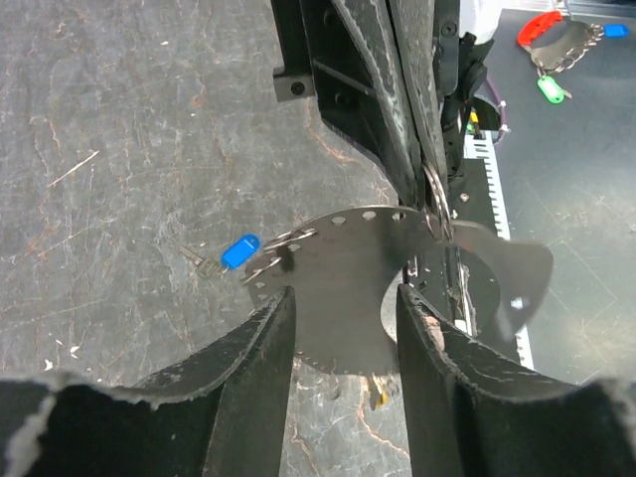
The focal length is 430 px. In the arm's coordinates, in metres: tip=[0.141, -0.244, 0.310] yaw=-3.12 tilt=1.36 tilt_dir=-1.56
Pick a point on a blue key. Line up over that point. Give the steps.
Blue key: at (236, 255)
Going straight down, the gripper lands at: (330, 402)
Error right in the image ≈ -0.106 m
Error up in the image ≈ 0.150 m
Image right, in the arm's axes = (cos(yaw), sin(yaw)) = (cos(-3.12), sin(-3.12)) = (-1.000, -0.022)
Image up, in the arm's axes = (-sin(yaw), cos(yaw)) = (0.022, -1.000)
Move = error right × image right + error up × image up = -0.106 × (-1.000, -0.022) + 0.150 × (0.022, -1.000) = (0.109, -0.148) m
New position = tip + move = (0.141, -0.244) + (0.109, -0.148) = (0.250, -0.392) m
Distance to move = √(0.109² + (-0.148)²) = 0.184 m
Lined up already (within 0.02 m)? 0.184 ≥ 0.02, so no
